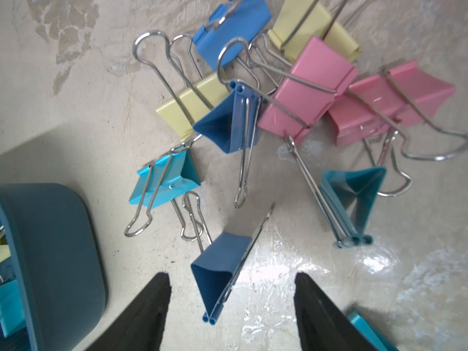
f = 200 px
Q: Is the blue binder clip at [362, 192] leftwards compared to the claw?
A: no
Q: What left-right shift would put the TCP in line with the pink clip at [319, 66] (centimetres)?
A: Approximately 4 centimetres right.
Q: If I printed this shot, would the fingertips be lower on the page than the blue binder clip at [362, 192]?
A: Yes.
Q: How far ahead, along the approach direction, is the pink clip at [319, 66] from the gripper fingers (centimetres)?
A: Roughly 5 centimetres ahead of the tips.
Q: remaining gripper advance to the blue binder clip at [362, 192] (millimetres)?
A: Still 21 millimetres.
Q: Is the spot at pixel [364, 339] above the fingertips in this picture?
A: No.
